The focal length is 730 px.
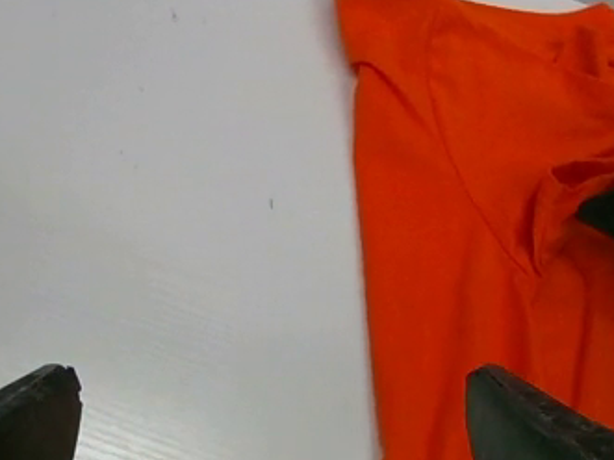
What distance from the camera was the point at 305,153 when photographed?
45.8 centimetres

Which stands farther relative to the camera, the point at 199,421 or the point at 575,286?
the point at 575,286

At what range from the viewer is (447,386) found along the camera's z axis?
406mm

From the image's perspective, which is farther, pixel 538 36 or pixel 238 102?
pixel 538 36

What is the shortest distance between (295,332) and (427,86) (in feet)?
0.63

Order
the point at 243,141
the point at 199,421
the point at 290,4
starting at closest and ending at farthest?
1. the point at 199,421
2. the point at 243,141
3. the point at 290,4

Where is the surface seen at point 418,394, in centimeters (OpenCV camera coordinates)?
(6.2, 9.2, 40.0)

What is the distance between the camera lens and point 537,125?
0.50 metres

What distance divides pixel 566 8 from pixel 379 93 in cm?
18.0

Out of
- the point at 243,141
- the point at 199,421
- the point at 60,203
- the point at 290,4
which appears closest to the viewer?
the point at 199,421

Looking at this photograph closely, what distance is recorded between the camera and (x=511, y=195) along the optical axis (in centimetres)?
46.8

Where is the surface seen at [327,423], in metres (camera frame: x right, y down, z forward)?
(0.011, 0.106, 0.388)

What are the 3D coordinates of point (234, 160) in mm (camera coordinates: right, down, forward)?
(-44, -41, 446)

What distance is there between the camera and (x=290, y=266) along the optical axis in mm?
423

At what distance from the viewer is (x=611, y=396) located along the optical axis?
0.42m

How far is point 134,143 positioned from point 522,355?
0.858 ft

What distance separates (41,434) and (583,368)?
1.204 ft

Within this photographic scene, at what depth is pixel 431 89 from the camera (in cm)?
48.7

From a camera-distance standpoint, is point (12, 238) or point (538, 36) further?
point (538, 36)

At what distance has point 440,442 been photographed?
0.39 m

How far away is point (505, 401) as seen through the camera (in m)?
0.12

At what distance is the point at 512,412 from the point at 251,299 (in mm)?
301
